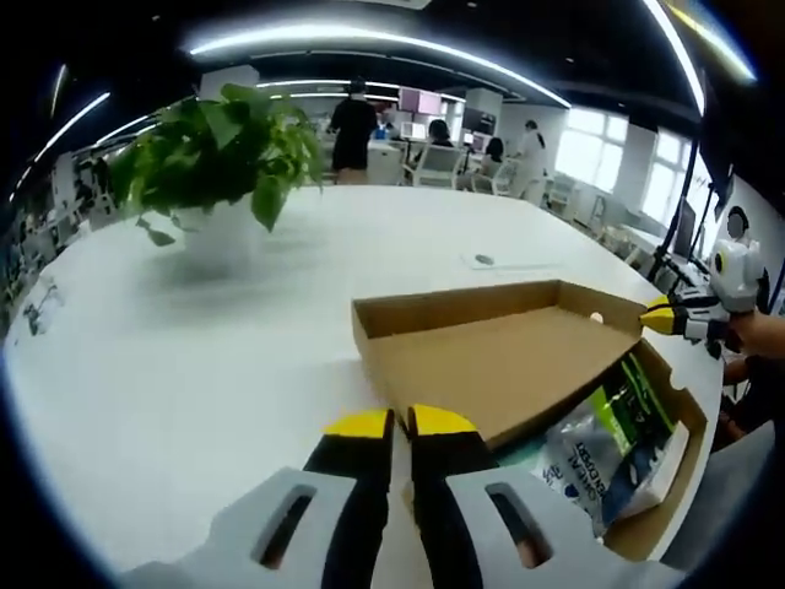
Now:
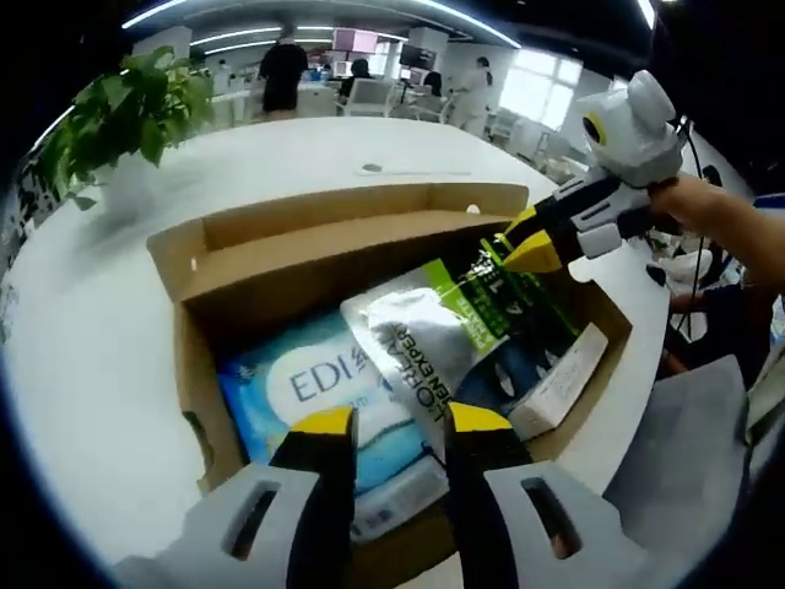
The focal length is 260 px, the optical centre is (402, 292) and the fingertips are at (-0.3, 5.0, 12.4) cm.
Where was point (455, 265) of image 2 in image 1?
[610, 391]
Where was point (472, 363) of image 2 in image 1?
[618, 465]
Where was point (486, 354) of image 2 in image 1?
[624, 456]
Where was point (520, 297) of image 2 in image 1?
[643, 408]
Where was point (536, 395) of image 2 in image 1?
[653, 482]
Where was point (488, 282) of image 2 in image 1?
[627, 399]
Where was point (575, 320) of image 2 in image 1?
[672, 419]
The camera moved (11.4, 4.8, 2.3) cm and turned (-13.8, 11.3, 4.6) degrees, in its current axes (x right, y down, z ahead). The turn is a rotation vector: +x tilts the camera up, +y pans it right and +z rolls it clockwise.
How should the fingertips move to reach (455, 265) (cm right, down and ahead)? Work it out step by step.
Match in image 1: (610, 391)
Lens distortion: too large to triangulate
Depth by eye ≈ 19.2 cm
Right of the camera = (x - centre x) * depth / focal length = (455 - 402) * 19.2 / 260 = 3.9 cm
Down from the camera = (y - centre y) * depth / focal length = (265 - 292) * 19.2 / 260 = -2.0 cm
From the fingertips = (right, down, depth) - fingertips = (3.9, -2.0, 19.2) - (-0.3, 5.0, 12.4) = (4.2, -7.0, 6.8) cm
Would closing now pinch that exact spot? no
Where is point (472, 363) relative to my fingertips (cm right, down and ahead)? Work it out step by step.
Match in image 1: (618, 465)
Lens distortion: too large to triangulate
Depth by eye ≈ 15.8 cm
Right of the camera ≈ 4.5 cm
Down from the camera ≈ 4.6 cm
From the fingertips = (right, down, depth) - fingertips = (4.5, 4.6, 15.8) - (-0.3, 5.0, 12.4) = (4.8, -0.4, 3.4) cm
Would closing now pinch that exact spot? no
